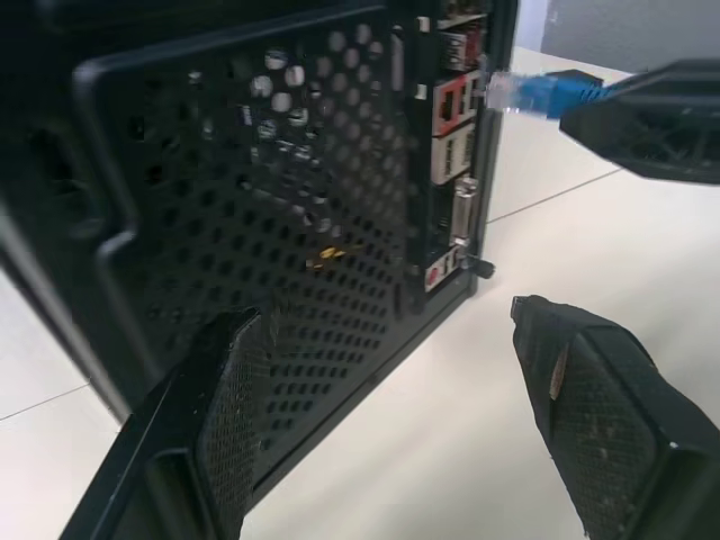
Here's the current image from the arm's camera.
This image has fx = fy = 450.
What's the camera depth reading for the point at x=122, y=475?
5.7cm

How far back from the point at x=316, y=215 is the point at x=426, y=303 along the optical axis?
8.5cm

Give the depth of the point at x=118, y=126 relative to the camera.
7.9cm

